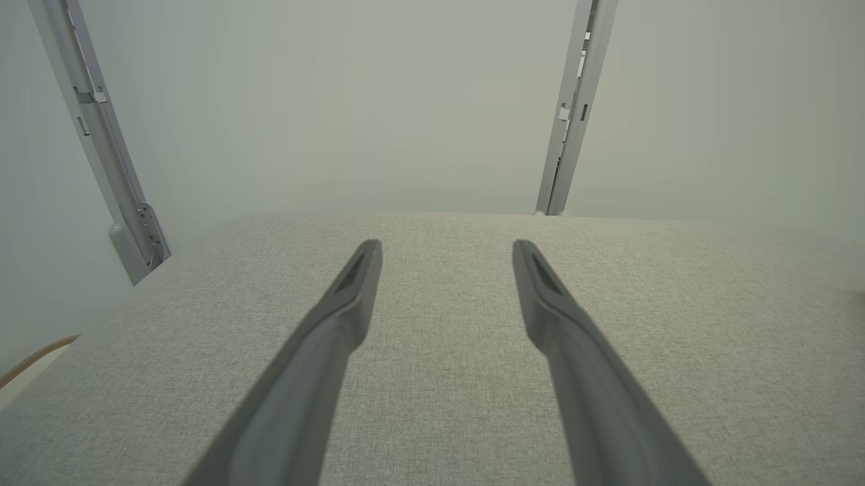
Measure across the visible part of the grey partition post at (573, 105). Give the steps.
Real span ≈ 7.7 cm
Endpoints: (556, 102), (590, 109)
Apparent span = √((590 − 556)² + (109 − 102)²) = 35 px
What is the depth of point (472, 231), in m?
0.449
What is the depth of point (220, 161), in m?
0.757
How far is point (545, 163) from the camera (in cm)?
77.2
